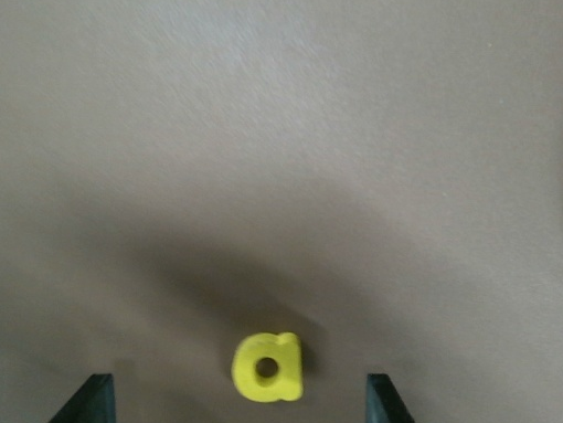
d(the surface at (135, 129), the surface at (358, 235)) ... 9 cm.
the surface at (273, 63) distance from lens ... 15 cm.
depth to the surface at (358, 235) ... 16 cm.
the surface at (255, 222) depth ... 16 cm.
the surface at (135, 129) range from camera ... 15 cm.
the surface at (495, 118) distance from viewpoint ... 16 cm.
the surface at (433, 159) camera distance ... 16 cm.
